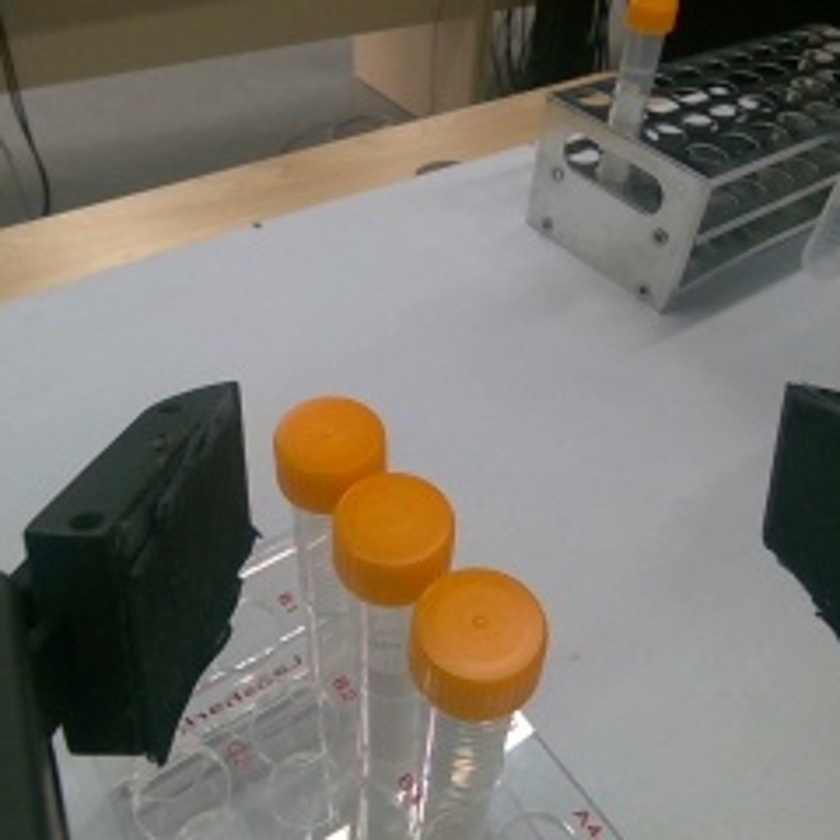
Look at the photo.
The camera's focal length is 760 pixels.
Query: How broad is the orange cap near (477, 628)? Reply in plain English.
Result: A grasp on the orange cap near (477, 628) requires a jaw opening of about 2.0 cm.
